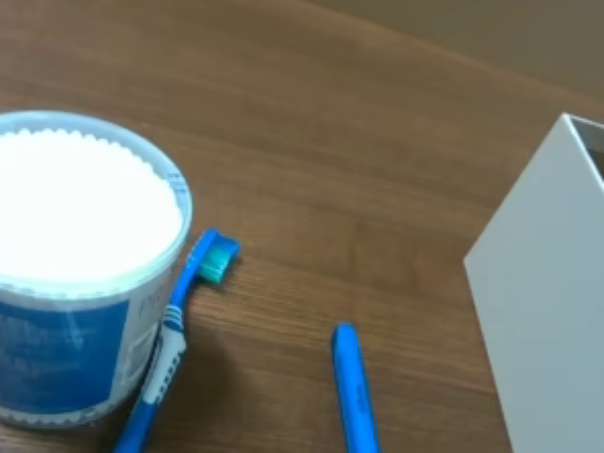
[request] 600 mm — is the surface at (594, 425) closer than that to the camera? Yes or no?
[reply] Yes
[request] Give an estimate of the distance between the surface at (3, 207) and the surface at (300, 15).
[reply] 410 mm
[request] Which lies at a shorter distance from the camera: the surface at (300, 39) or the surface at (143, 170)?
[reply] The surface at (143, 170)
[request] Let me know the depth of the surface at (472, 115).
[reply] 528 mm
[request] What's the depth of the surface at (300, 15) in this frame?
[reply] 560 mm
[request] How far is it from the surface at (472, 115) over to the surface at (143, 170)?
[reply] 360 mm
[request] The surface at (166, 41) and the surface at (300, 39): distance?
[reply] 116 mm
